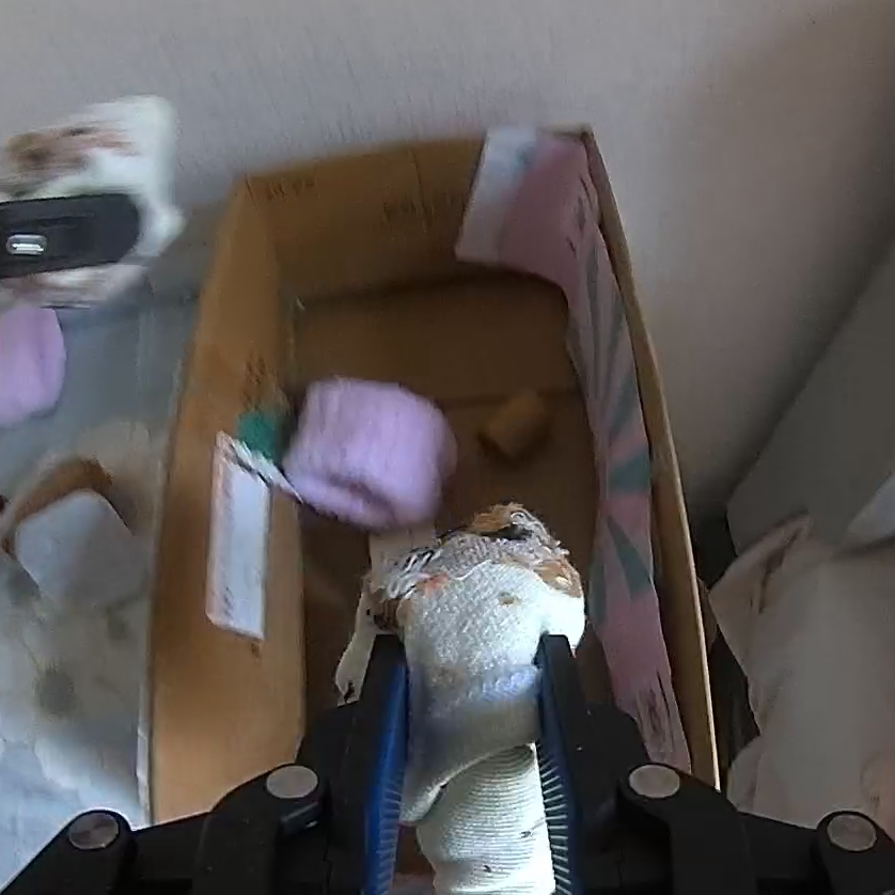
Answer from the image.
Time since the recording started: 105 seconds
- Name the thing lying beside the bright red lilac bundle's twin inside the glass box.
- The box is cardboard, not glass, and the soft bundle inside it is lilac rather than bright red.
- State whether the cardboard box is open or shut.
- open
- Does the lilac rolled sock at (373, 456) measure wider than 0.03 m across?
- yes
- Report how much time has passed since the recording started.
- 105 seconds have passed since the recording started.
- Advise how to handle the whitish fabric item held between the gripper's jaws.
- Grip it gently, avoiding the frayed end
